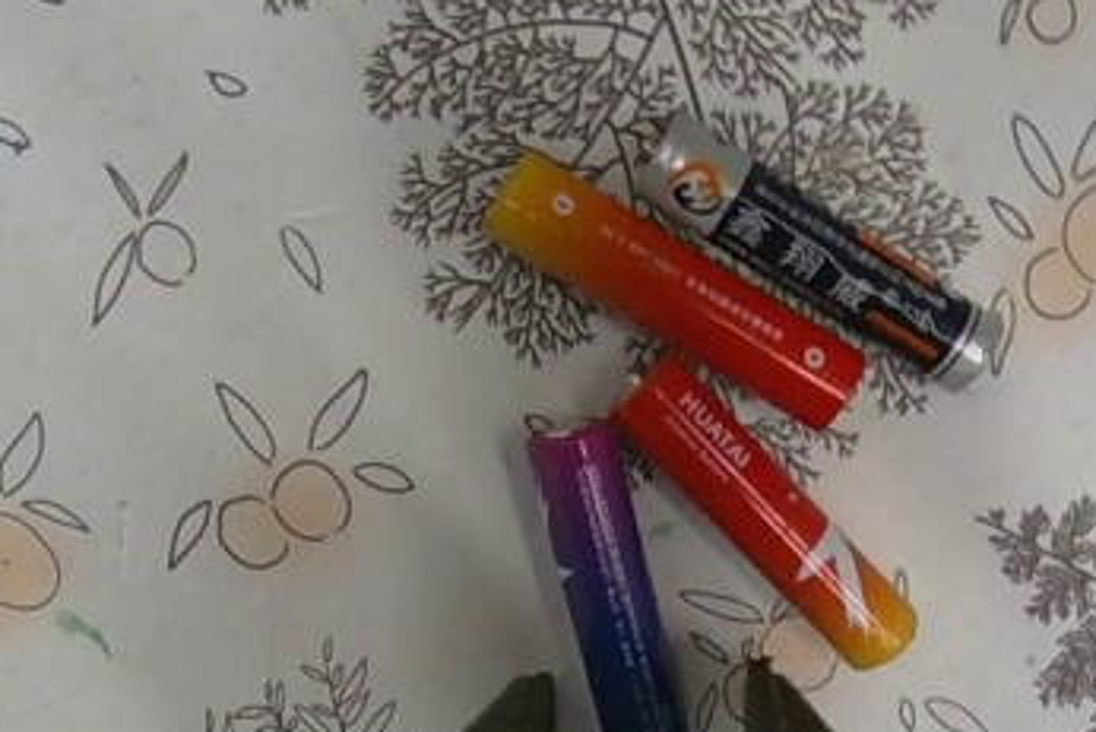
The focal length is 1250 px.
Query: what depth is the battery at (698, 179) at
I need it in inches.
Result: 5.0 inches
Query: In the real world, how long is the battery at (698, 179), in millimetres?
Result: 43 millimetres
